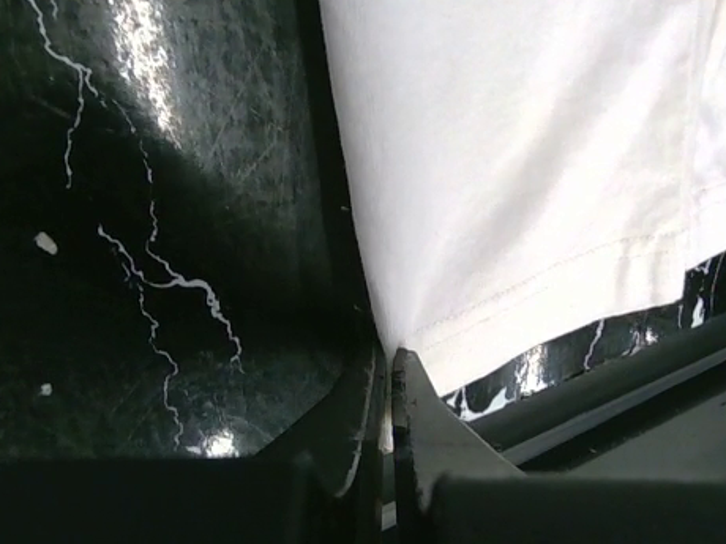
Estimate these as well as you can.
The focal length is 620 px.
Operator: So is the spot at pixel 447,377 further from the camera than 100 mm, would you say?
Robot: yes
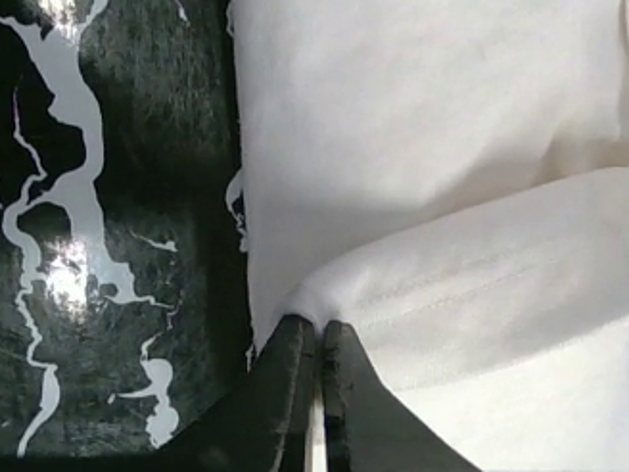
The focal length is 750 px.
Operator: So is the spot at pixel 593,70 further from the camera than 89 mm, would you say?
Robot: yes
